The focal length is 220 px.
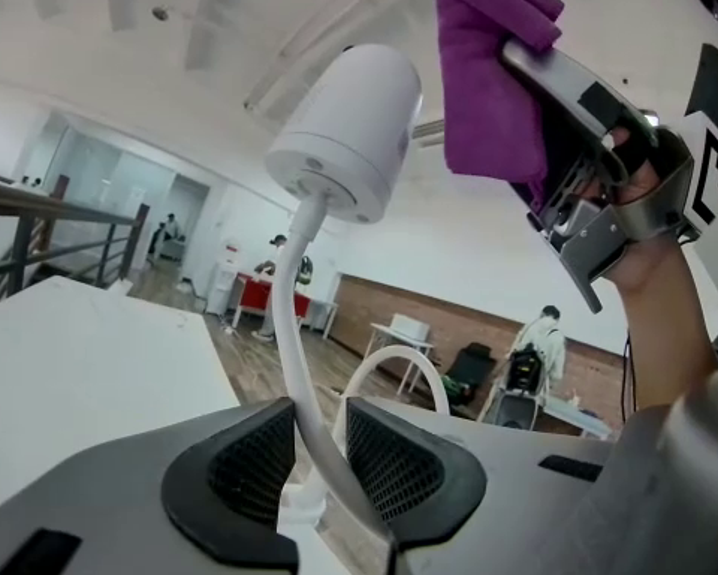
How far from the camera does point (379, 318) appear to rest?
426.2 centimetres

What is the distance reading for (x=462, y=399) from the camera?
286.7 centimetres

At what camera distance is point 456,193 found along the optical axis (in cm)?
374.5

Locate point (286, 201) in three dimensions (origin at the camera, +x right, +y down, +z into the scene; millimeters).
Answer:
(-1430, -1762, 4246)

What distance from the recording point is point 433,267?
380.6 centimetres

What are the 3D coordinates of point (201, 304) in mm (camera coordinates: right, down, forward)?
(-2832, 317, 3467)

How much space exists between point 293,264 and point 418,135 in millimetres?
2898

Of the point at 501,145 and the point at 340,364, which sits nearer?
the point at 501,145

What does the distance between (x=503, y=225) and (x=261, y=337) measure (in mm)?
4092

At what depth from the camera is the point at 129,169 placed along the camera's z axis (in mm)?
3143

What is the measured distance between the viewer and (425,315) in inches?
146.69

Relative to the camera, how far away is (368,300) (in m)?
4.53

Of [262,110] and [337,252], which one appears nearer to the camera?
[262,110]

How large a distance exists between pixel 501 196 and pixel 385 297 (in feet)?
8.59

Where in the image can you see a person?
(536,349)

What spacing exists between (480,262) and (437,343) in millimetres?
1400

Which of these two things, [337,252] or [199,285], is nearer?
[199,285]

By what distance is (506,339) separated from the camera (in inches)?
114.10
